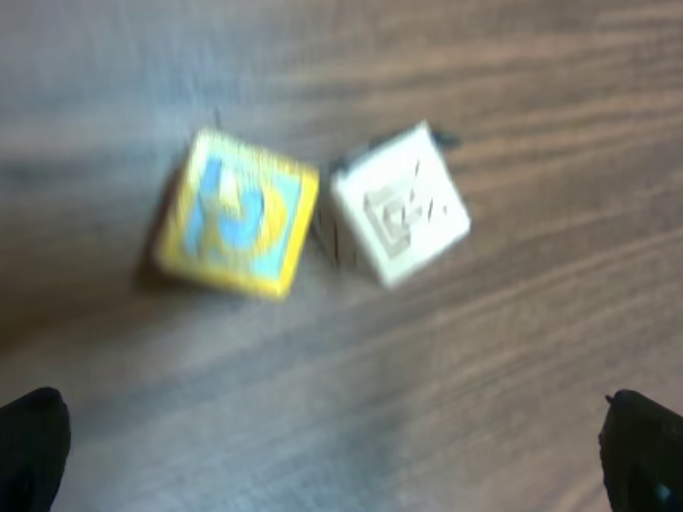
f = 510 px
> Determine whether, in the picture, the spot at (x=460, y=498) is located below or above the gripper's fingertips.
below
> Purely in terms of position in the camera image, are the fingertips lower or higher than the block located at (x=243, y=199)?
lower
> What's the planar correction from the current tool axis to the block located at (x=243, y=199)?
1.7 cm to the left, then 3.1 cm up
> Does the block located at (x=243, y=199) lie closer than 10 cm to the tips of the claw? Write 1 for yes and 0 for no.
1
